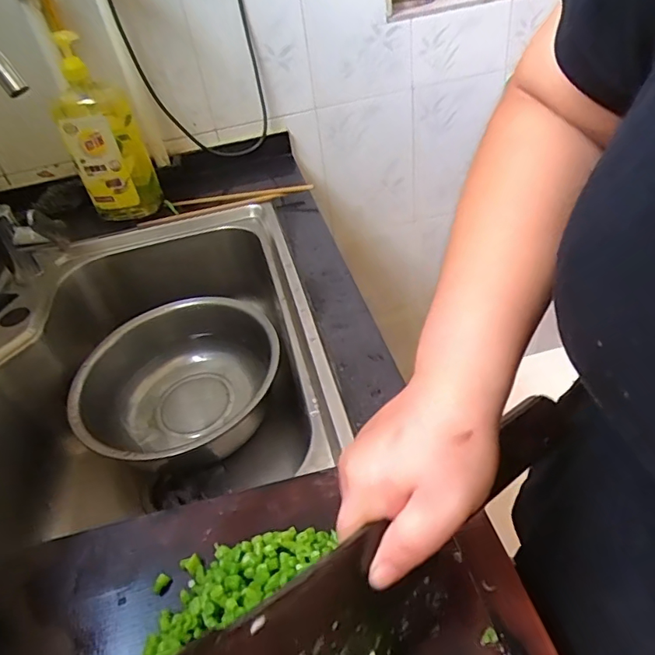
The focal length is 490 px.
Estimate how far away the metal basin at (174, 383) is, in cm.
69.8
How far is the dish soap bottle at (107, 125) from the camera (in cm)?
79.9
